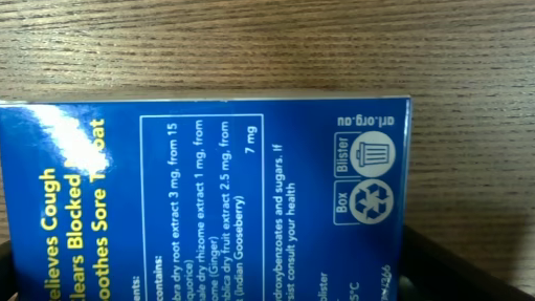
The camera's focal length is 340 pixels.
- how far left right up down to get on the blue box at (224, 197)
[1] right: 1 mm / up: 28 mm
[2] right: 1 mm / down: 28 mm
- [1] right: 1 mm / up: 28 mm
